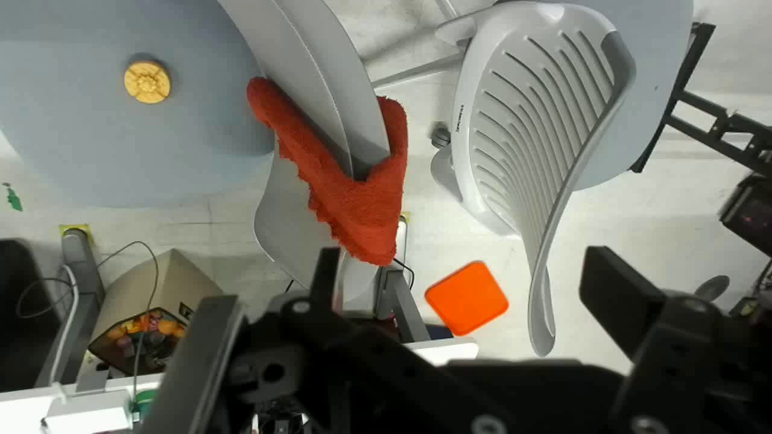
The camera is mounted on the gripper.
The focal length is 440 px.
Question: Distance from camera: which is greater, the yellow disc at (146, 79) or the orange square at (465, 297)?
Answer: the orange square

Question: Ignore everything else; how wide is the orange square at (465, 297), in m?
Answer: around 0.295 m

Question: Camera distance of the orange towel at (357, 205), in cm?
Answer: around 50.4 cm

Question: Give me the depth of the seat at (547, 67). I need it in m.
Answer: around 0.662 m

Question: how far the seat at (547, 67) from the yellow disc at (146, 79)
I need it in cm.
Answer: around 65.8 cm

